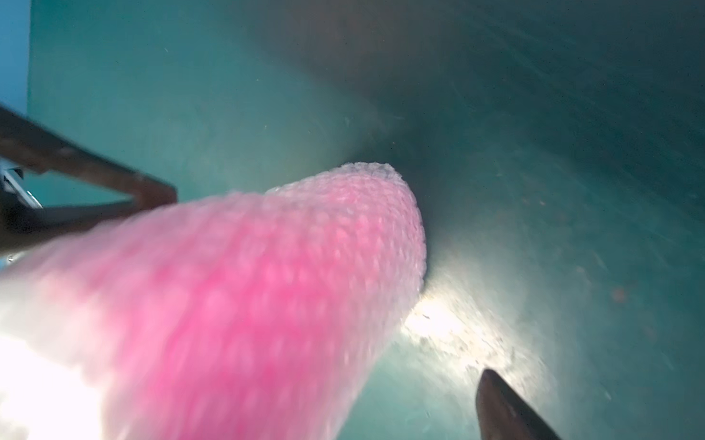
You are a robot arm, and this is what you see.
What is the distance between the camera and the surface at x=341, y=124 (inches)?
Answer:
I'd say 8.5 inches.
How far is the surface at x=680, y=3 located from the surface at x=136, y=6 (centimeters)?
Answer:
39.3 centimeters
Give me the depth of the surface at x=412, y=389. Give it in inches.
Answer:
Somewhere near 8.6 inches.
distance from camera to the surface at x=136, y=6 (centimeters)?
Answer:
The depth is 29.7 centimeters.
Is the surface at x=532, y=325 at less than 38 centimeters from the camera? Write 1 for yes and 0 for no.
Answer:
1
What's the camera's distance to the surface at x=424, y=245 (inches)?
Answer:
Roughly 7.8 inches from the viewpoint.
